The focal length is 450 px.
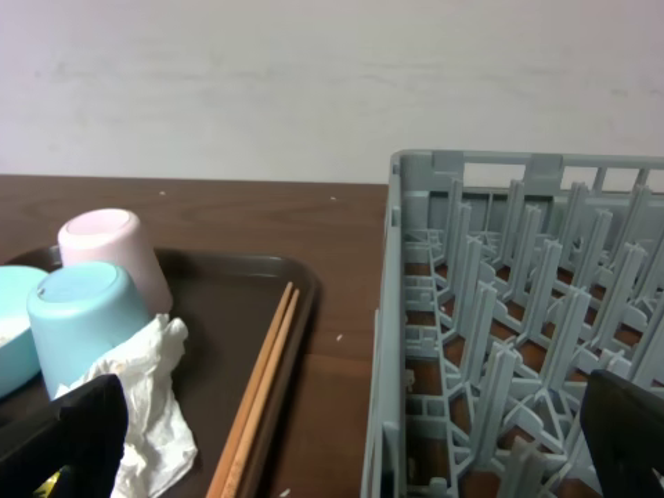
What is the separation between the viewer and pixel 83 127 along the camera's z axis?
2.026 ft

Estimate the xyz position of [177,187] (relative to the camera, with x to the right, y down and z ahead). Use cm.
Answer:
(-20.6, -8.3, 61.3)

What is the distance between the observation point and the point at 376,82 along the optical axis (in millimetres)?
540

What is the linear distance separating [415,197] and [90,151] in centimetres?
46.5

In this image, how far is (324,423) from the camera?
28.3 centimetres

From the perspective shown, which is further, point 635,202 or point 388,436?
point 635,202

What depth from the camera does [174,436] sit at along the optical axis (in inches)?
10.51

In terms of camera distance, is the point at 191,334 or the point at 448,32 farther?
the point at 448,32

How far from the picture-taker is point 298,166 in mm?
606

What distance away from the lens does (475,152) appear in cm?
41.0

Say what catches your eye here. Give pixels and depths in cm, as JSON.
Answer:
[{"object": "rack wall", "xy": [393, 318], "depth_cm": 21.3}, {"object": "chopsticks", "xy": [262, 381], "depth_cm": 30.3}]

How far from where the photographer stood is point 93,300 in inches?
10.22

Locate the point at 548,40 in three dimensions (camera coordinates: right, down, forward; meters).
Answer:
(0.246, -0.237, 0.494)

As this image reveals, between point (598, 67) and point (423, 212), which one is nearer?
point (423, 212)

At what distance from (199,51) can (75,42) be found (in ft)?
0.512

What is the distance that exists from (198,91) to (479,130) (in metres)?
0.357

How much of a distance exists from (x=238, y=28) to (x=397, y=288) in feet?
1.410

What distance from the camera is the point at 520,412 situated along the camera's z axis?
258mm
